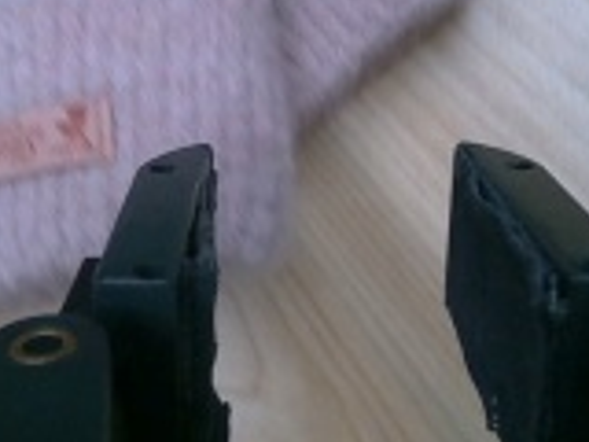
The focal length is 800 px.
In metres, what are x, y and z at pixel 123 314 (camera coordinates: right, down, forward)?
(-0.015, 0.008, 0.071)

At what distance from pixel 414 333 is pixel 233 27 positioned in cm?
6.5

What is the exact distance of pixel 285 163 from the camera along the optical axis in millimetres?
138

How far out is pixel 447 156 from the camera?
0.153 metres

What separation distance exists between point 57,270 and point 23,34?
4.5 cm

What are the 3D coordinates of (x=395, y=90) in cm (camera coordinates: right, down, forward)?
(2.0, -2.5, 15.4)

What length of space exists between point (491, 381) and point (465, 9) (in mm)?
90

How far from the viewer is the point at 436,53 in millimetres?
155

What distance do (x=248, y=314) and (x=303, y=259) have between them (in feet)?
0.048

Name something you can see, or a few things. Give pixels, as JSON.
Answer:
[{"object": "pink cuffs", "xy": [75, 145]}]

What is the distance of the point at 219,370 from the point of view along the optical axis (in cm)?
15.2

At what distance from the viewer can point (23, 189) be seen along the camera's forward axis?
143 mm

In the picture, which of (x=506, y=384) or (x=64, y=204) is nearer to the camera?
(x=506, y=384)

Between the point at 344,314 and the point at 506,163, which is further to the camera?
the point at 344,314

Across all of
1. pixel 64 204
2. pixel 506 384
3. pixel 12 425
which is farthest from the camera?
pixel 64 204

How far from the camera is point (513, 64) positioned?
0.154 meters

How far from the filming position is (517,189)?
86mm

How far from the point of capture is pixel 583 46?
15.3cm
